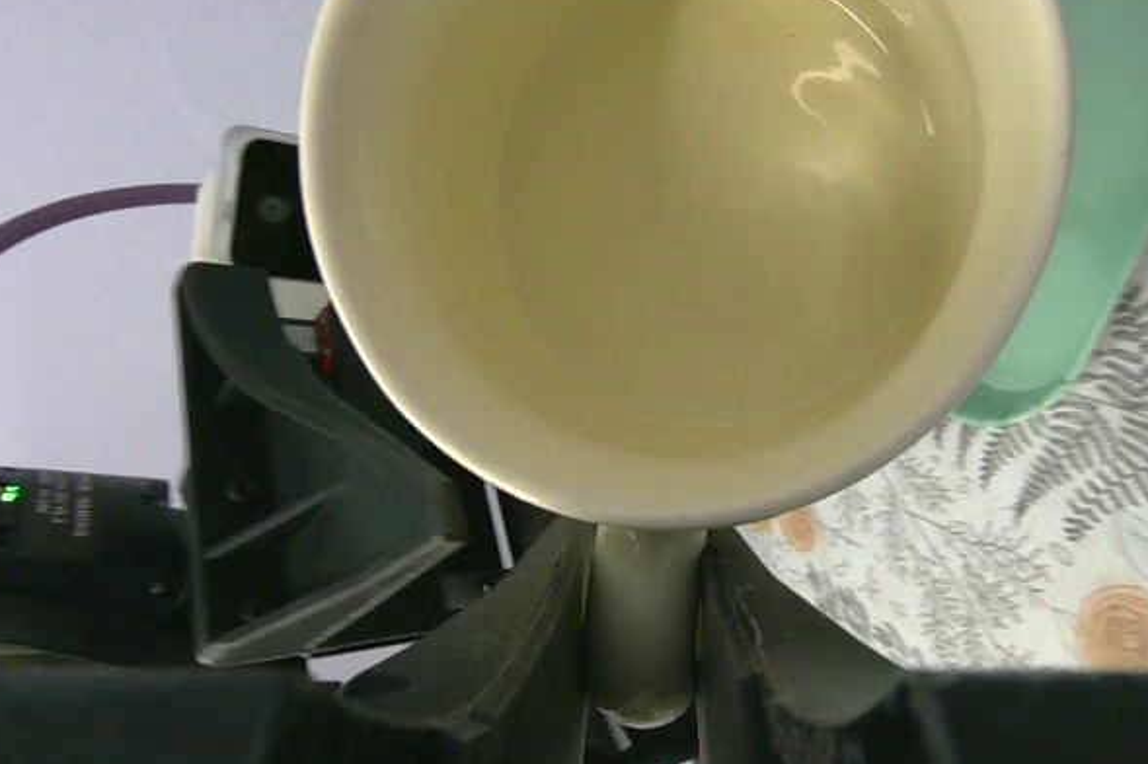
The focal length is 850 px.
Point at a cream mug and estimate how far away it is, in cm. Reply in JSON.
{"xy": [688, 158], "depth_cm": 13.7}
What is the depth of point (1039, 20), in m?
0.093
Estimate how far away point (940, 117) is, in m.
0.117
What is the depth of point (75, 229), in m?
0.532
